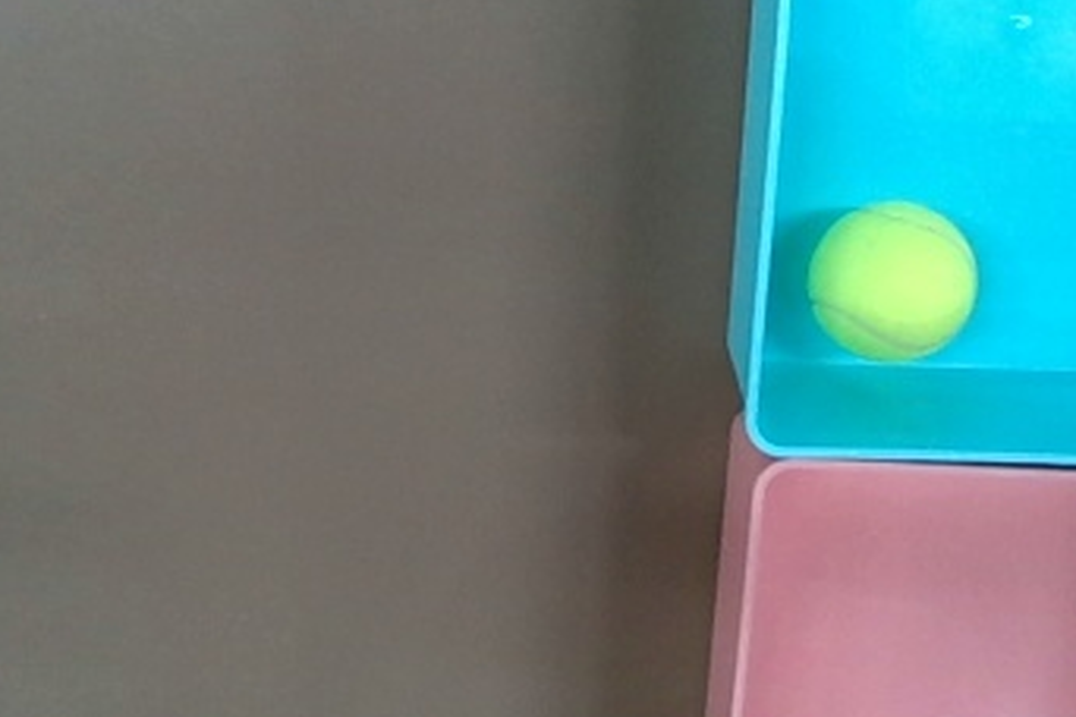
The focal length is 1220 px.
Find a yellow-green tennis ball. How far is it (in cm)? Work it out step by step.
Pixel: (898, 265)
Opposite edges: (810, 281), (976, 281)
Size in pixels = 976 - 810 = 166 px
Actual size ~ 6.4 cm
Depth = focal length * actual size / size in pixels = 1220 * 6.4 / 166 = 47.0 cm
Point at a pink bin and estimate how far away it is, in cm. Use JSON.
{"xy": [1058, 696], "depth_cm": 57.6}
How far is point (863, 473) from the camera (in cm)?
55.7
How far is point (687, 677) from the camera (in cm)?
58.9
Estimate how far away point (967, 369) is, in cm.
54.8
